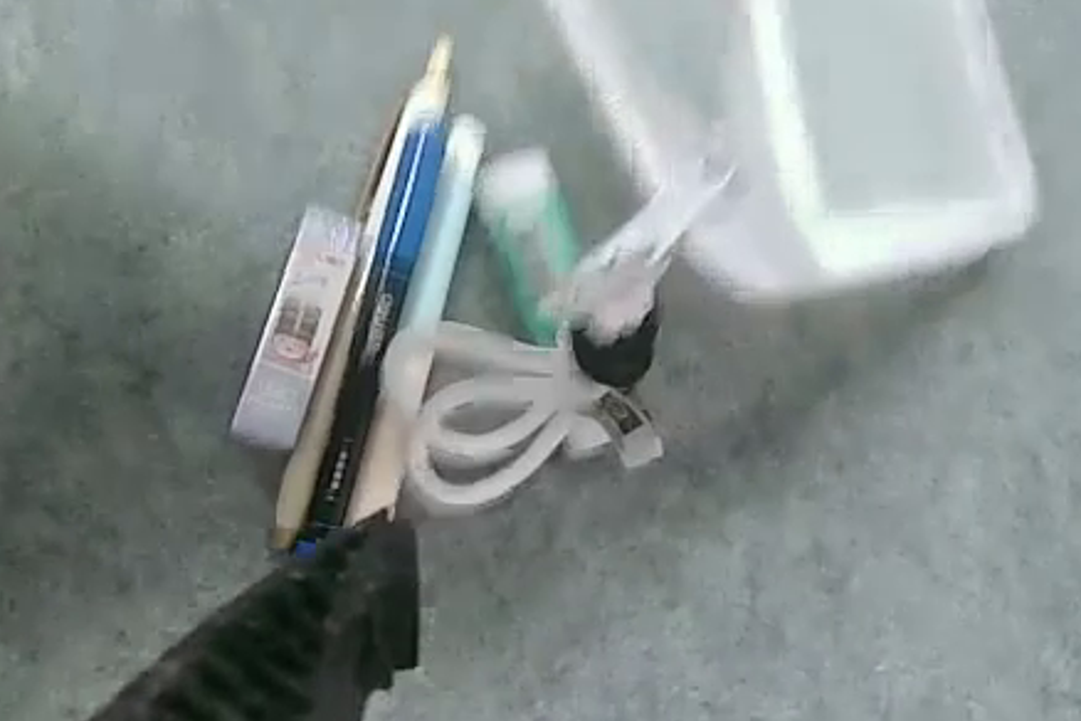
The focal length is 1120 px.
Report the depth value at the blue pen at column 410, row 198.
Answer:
~28.4 centimeters
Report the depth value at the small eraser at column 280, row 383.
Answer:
~27.4 centimeters
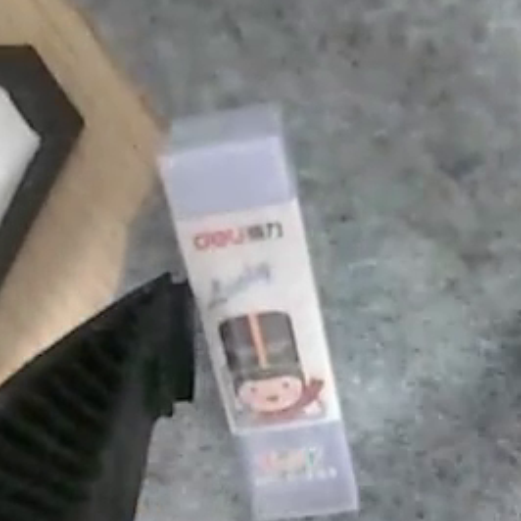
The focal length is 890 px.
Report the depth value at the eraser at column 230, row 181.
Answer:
~11.8 centimeters
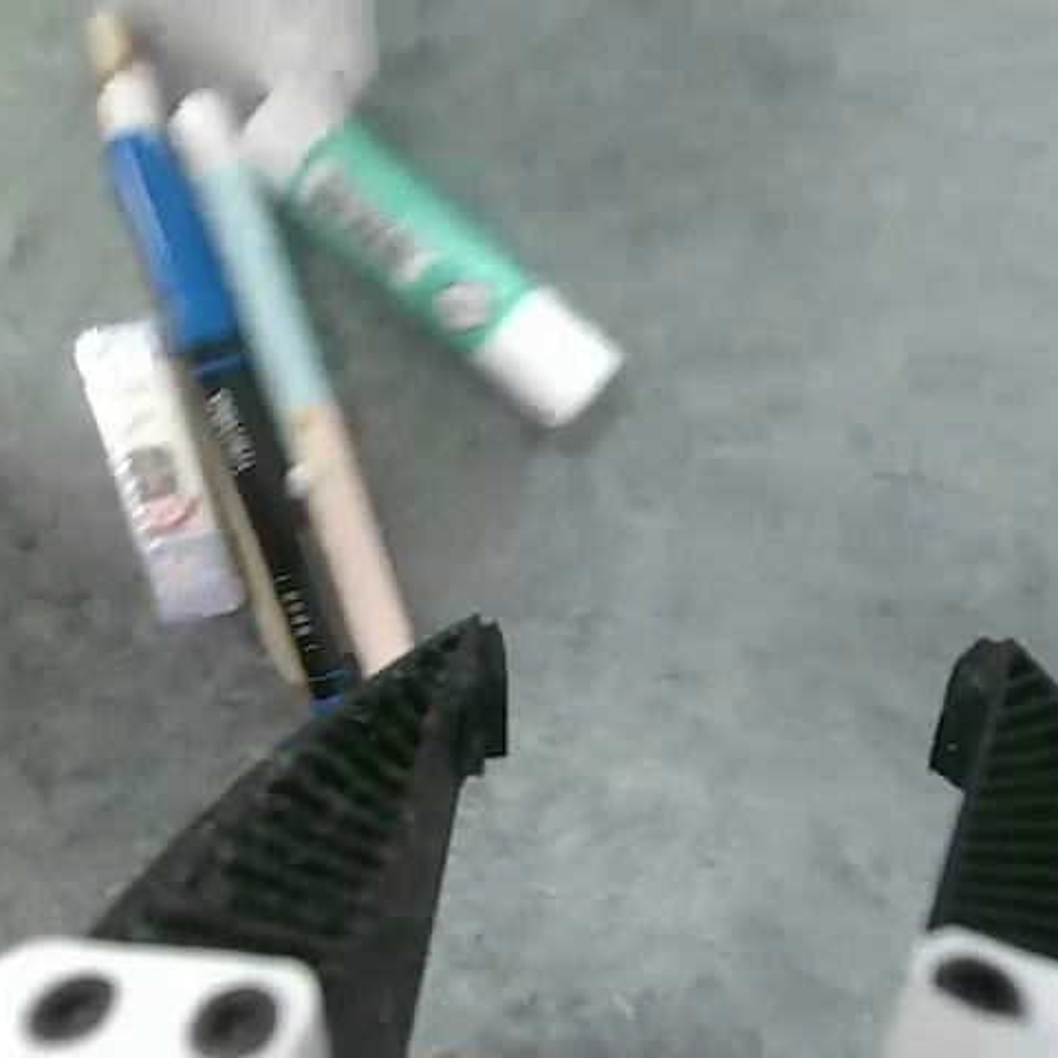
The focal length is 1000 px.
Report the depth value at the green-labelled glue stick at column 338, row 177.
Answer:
~18.6 centimeters
